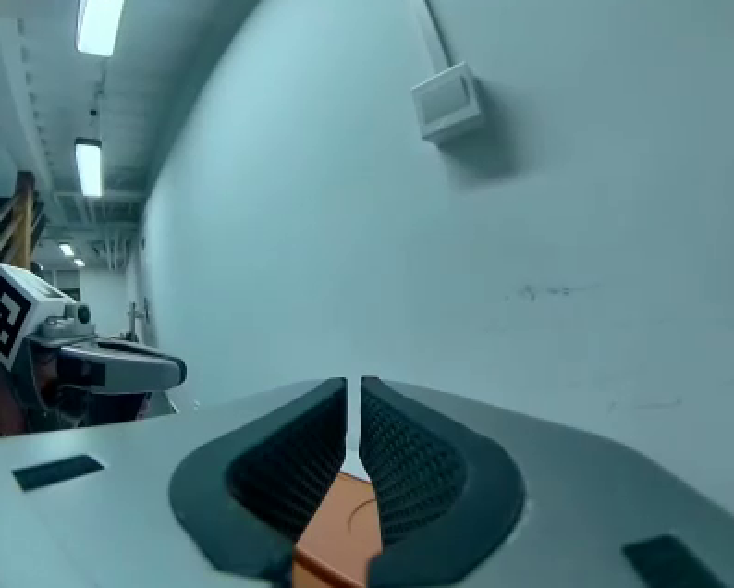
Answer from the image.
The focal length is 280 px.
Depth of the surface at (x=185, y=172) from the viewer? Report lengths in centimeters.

125.5 centimeters

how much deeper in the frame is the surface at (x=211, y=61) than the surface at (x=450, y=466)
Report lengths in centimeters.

89.0 centimeters

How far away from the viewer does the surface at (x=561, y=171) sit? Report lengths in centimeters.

27.3 centimeters

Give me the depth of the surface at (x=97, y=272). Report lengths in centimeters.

324.5 centimeters

